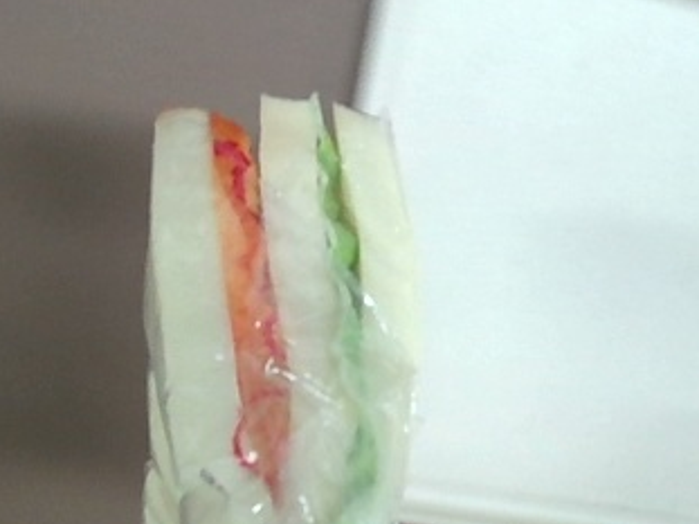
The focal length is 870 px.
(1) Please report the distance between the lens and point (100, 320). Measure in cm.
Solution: about 39.6 centimetres
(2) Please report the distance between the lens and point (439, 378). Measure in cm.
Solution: about 40.4 centimetres
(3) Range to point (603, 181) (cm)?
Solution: about 38.7 centimetres
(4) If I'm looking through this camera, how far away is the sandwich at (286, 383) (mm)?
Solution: about 134 millimetres
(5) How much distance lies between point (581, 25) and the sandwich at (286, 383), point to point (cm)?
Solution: about 28.9 centimetres
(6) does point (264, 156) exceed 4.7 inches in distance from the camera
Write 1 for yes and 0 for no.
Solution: 1
